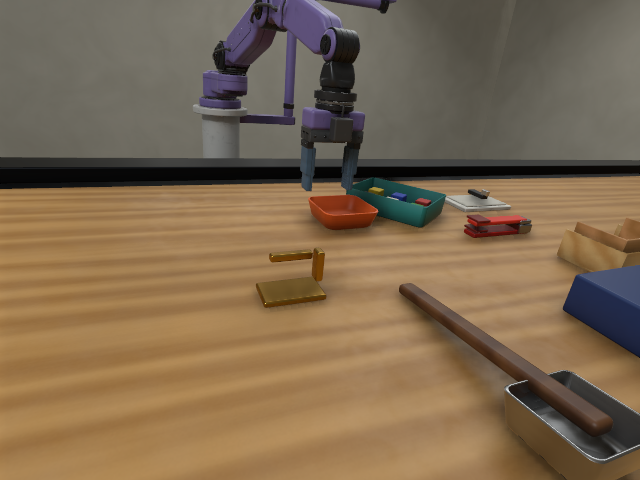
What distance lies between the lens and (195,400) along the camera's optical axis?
314 millimetres

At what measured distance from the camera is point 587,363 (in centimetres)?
40.0

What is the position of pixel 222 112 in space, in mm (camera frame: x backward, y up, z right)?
(-1105, 375, -287)

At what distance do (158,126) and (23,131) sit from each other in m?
0.967

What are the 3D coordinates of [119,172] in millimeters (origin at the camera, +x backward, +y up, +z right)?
(-839, 151, -448)

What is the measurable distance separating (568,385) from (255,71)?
347.3 cm

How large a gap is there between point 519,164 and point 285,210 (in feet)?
3.087

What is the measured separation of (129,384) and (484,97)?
15.648 feet

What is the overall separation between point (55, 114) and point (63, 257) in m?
3.115

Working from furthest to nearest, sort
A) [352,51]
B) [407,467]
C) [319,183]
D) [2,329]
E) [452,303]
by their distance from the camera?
[319,183] > [352,51] > [452,303] > [2,329] > [407,467]

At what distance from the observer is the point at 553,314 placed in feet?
1.587

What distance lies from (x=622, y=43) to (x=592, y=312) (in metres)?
3.614

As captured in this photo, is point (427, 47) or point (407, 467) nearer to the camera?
point (407, 467)

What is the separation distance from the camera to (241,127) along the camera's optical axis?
136.02 inches

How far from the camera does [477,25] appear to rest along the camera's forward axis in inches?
152.80

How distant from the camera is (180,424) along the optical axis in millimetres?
292

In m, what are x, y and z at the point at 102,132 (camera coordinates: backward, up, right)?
(-3.080, 0.882, -1.785)

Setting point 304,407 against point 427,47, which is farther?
point 427,47

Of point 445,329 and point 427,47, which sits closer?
point 445,329

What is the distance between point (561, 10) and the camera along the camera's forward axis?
337.6 cm

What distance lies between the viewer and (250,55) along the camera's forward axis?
35.13 inches

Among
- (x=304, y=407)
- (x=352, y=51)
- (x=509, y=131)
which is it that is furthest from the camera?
(x=509, y=131)

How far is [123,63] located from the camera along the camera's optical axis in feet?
9.657
